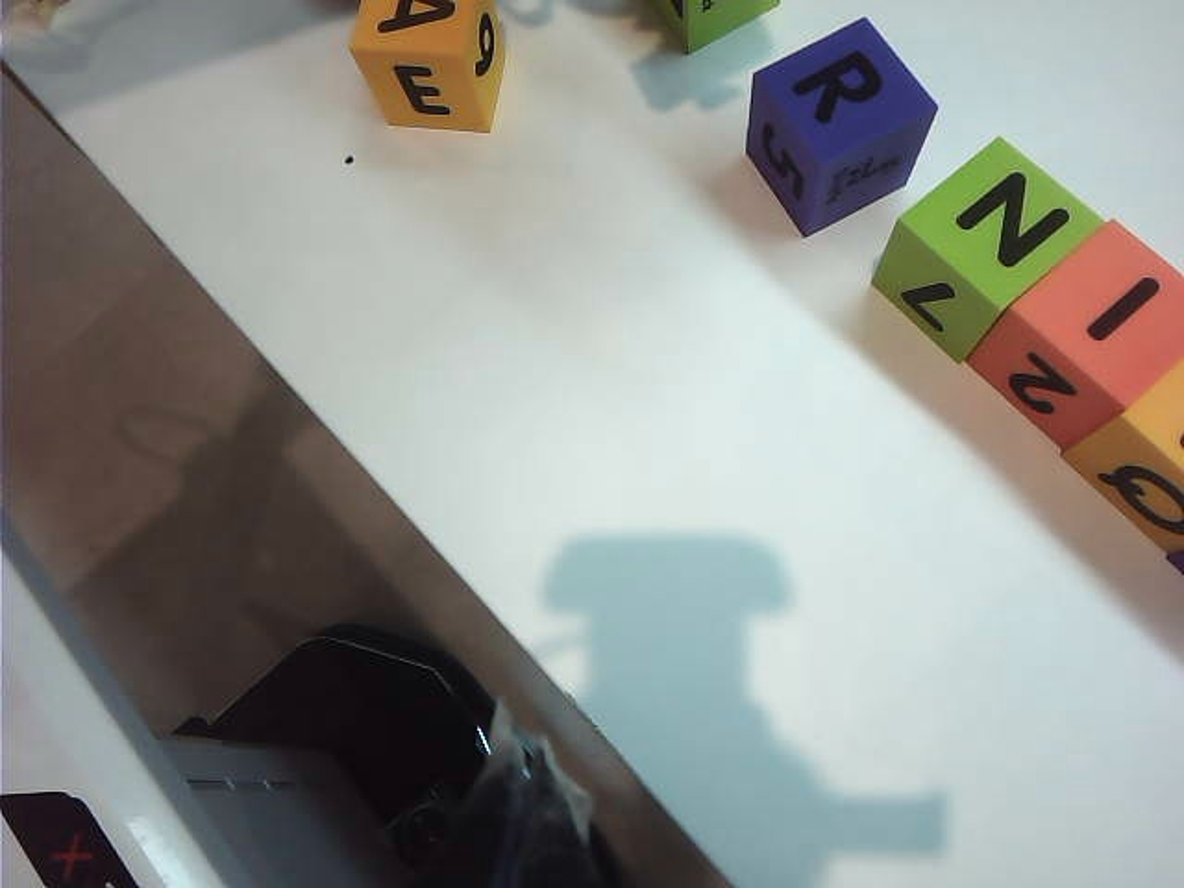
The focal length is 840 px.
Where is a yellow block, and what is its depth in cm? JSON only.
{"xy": [430, 56], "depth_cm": 35.5}
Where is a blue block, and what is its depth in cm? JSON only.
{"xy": [840, 115], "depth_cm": 32.0}
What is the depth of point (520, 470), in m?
0.347
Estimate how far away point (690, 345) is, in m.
0.355
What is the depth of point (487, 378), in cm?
36.0
